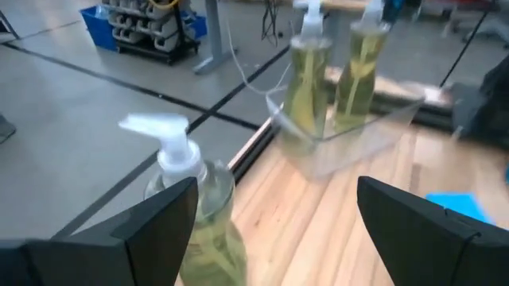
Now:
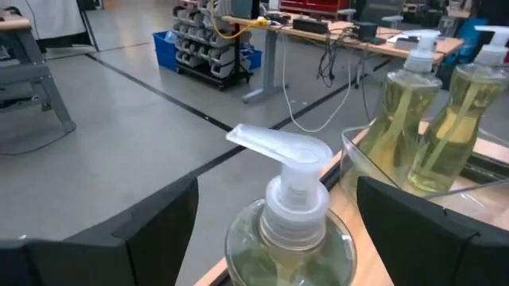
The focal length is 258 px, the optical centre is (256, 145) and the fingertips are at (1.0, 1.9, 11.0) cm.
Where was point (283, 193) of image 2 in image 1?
[168, 157]
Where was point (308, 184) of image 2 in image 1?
[182, 146]
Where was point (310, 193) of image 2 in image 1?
[185, 151]
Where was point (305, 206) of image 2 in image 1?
[184, 160]
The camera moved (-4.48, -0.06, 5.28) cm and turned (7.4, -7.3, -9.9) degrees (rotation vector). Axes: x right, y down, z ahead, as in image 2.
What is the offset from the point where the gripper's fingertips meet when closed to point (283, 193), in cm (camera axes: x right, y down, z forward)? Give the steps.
Same point in image 1: (168, 157)
Lens distortion: small
Without the rotation = (168, 157) rotated by (-7.4, 7.3, 9.9) degrees = (199, 177)
Disparity in x = 199 - 283 = -84 px
Pixels from centre = 199 - 256 = -57 px
Depth = (focal length * move right - pixels from centre * move ahead) / disparity = (258 * (-4.48) - (-57) * 5.28) / (-84) = (-1155.84 - (-300.96)) / (-84) = -854.88 / (-84) = 10.2 cm
Right of the camera = (x - centre x) * depth / focal length = (283 - 256) * 10.2 / 258 = 1.1 cm
Down from the camera = (y - centre y) * depth / focal length = (193 - 145) * 10.2 / 258 = 1.9 cm
From the fingertips = (right, down, depth) - fingertips = (1.1, 1.9, 10.2) - (1.0, 1.9, 11.0) = (0.1, 0.0, -0.8) cm
Between the fingers? yes
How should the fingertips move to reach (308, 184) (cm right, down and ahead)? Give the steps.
Same point in image 1: (182, 146)
Lens distortion: small
Without the rotation = (182, 146) rotated by (-7.4, 7.3, 9.9) degrees = (214, 169)
Disparity in x = 214 - 308 = -94 px
Pixels from centre = 214 - 256 = -42 px
Depth = (focal length * move right - pixels from centre * move ahead) / disparity = (258 * (-4.48) - (-42) * 5.28) / (-94) = (-1155.84 - (-221.76)) / (-94) = -934.08 / (-94) = 9.9 cm
Right of the camera = (x - centre x) * depth / focal length = (308 - 256) * 9.9 / 258 = 2.0 cm
Down from the camera = (y - centre y) * depth / focal length = (184 - 145) * 9.9 / 258 = 1.5 cm
From the fingertips = (right, down, depth) - fingertips = (2.0, 1.5, 9.9) - (1.0, 1.9, 11.0) = (1.0, -0.4, -1.1) cm
Between the fingers? yes
